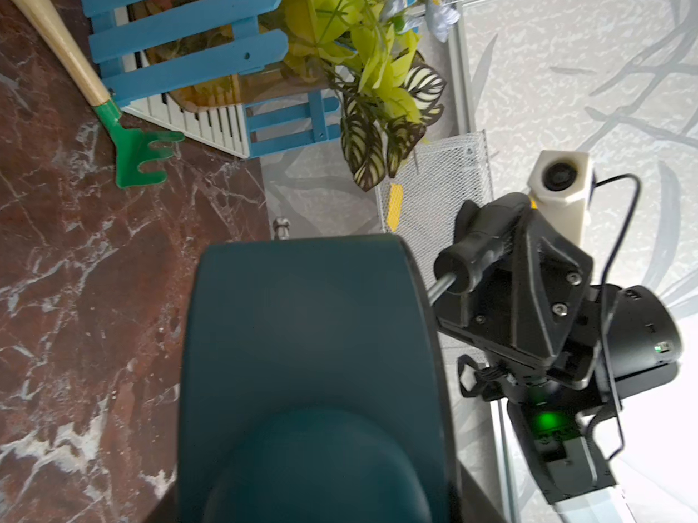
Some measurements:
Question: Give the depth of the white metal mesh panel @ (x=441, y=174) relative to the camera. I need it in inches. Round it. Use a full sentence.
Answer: The image puts the white metal mesh panel @ (x=441, y=174) at a depth of 26 in.

